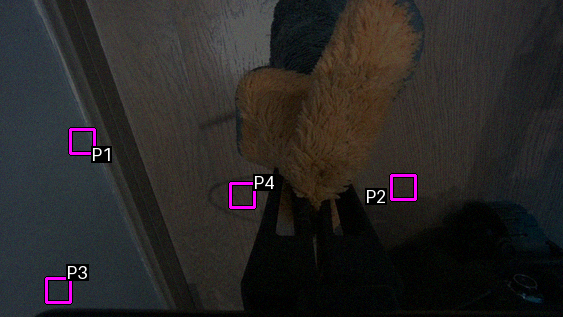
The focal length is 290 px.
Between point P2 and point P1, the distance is 21.5 inches.
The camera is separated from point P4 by 22.2 inches.
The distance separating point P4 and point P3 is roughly 12.0 inches.
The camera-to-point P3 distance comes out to 14.7 inches.
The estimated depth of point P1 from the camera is 16.4 inches.
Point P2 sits 21.7 inches from the camera.
